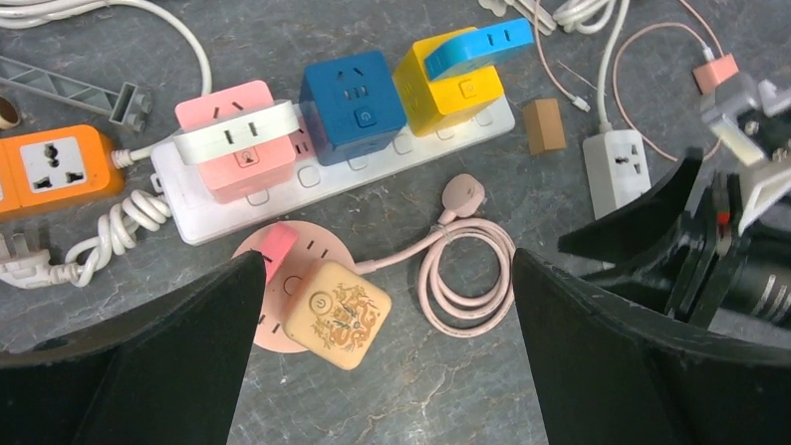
<question>What is the distance that the fingertips are from the orange power strip @ column 33, row 171? Give it in m.</question>
<answer>0.282</answer>
<question>From fingertips to the blue cube @ column 352, row 102, what's the distance? Give it in m.</question>
<answer>0.174</answer>
<question>I'd like the distance from the camera to the white power strip @ column 263, row 211. Give it in m.</question>
<answer>0.329</answer>
<question>Sideways distance, fingertips to the pink-red plug @ column 278, row 247? Give it in m. Positive means right.</question>
<answer>-0.070</answer>
<question>Should the jaws be shifted right to match up with the white power strip @ column 263, row 211?</question>
<answer>no</answer>
<question>Could you say whether the beige cube plug @ column 340, row 314 or the yellow cube @ column 446, row 87 is closer to the end effector tips?</question>
<answer>beige cube plug</answer>
<question>Tell me how much farther the gripper must advance to line up with the pink-red plug @ column 278, row 247. Give it in m.</question>
<answer>0.074</answer>
